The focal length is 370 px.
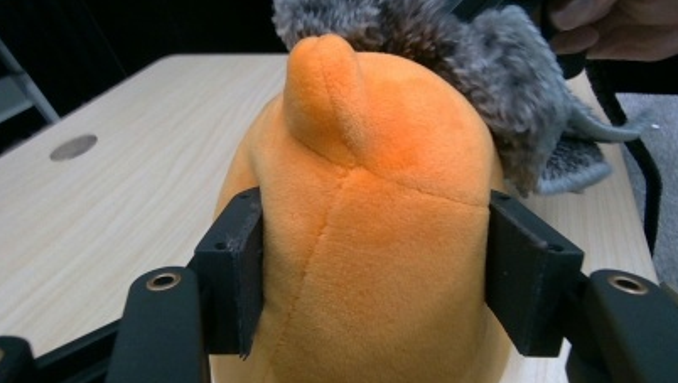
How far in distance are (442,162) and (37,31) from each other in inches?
82.47

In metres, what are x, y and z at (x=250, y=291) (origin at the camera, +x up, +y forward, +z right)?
(-0.021, 0.076, -0.018)

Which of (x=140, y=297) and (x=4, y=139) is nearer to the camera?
(x=140, y=297)

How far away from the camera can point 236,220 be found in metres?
0.080

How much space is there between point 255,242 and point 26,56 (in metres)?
2.091

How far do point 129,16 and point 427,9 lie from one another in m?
1.531

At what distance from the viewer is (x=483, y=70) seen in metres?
0.107

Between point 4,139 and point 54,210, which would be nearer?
point 54,210

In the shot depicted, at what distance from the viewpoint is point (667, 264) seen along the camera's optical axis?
0.912 m

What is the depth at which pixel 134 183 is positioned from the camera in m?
0.331

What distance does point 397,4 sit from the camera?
10.8 cm

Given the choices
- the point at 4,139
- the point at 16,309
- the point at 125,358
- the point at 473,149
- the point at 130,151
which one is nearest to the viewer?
the point at 125,358

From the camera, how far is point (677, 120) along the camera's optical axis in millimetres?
1304

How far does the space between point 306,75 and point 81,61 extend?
2.073m

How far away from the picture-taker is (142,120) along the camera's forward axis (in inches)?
16.69

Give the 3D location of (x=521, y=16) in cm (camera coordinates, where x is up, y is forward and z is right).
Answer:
(5.3, 10.9, 5.5)

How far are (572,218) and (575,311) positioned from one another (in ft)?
0.638

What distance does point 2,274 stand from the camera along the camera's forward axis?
269 mm

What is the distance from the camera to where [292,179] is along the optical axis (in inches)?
3.24

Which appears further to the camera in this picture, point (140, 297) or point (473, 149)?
point (473, 149)

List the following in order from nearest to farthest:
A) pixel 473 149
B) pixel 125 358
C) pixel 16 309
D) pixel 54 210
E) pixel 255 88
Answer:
pixel 125 358
pixel 473 149
pixel 16 309
pixel 54 210
pixel 255 88

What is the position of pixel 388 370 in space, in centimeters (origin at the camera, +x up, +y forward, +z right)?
(-3.8, 7.8, 1.1)

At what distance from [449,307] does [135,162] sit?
1.181 feet
